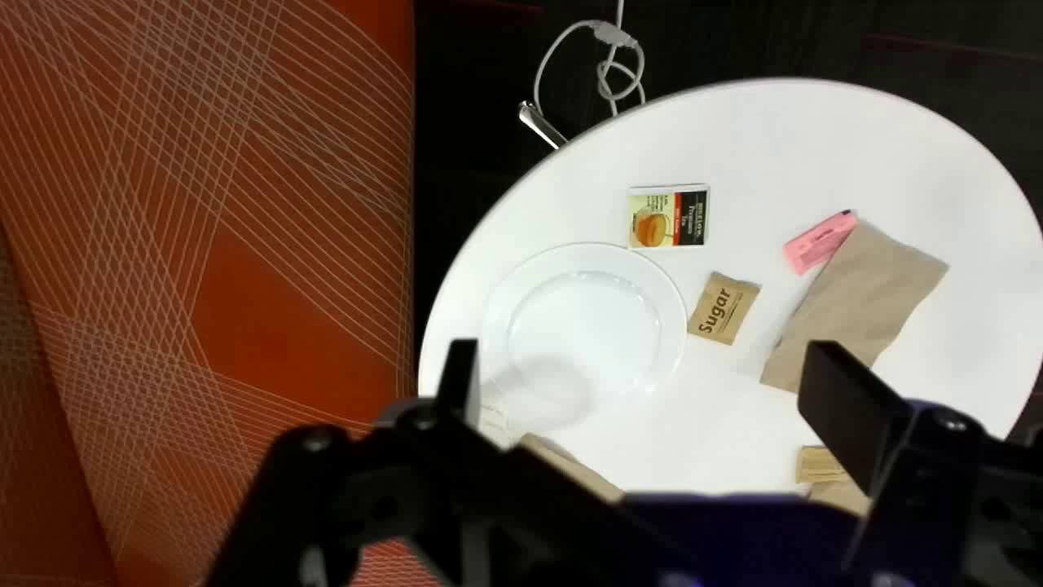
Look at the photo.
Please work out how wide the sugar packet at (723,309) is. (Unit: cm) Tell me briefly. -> Somewhere near 4.6 cm.
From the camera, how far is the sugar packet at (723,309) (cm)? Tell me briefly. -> About 53.7 cm.
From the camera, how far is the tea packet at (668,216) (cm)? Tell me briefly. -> Somewhere near 49.6 cm.
